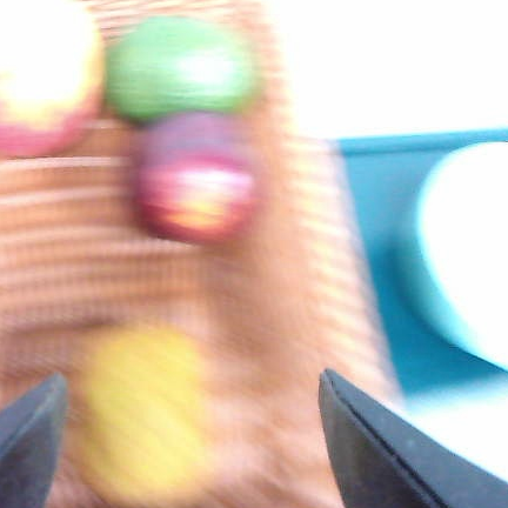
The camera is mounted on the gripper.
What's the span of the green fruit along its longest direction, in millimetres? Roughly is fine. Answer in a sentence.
The maximum extent of the green fruit is roughly 73 millimeters.

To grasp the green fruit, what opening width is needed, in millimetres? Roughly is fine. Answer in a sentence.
The green fruit has a width of 49 millimeters.

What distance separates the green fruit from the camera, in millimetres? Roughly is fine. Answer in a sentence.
Along the camera's viewing axis, the green fruit is 259 millimeters out.

